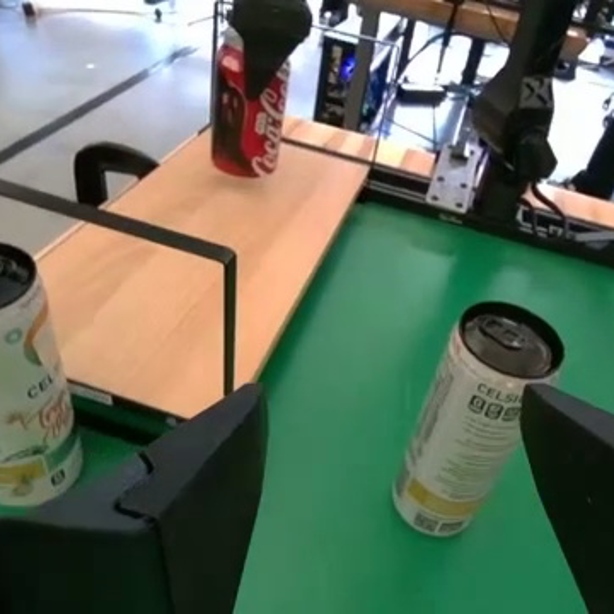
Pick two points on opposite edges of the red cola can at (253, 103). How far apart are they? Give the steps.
Physical size ≈ 6.0 cm
Endpoints: (216, 100), (284, 107)
Size in pixels = √((284 − 216)² + (107 − 100)²) = 68 px
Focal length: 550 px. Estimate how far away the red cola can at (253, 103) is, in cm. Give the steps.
Distance from the camera = focal length × physical size ÷ size in pixels = 550 × 6.0 ÷ 68 = 48.5 cm
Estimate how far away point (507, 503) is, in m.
0.398
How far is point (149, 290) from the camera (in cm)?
43.0
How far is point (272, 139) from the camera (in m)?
0.518
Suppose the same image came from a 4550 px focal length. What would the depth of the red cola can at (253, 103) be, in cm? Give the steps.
Distance from the camera = focal length × physical size ÷ size in pixels = 4550 × 6.0 ÷ 68 = 401.5 cm
